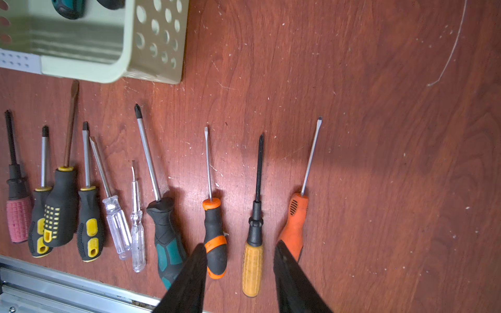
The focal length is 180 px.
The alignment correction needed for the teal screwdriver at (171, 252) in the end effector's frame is 0.079 m left and 0.085 m down.
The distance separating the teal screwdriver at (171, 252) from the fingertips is 0.132 m.
